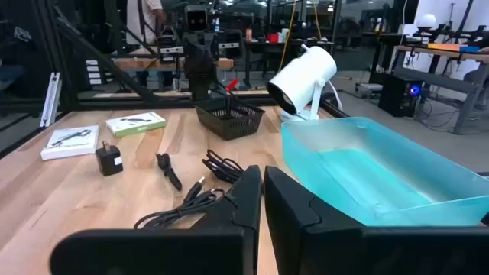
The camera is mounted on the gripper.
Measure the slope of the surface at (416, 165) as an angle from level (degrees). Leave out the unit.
83

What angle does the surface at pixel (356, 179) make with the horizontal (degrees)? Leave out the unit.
3

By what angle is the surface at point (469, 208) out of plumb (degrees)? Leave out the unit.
2

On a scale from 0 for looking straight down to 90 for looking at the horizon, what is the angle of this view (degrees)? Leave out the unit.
64

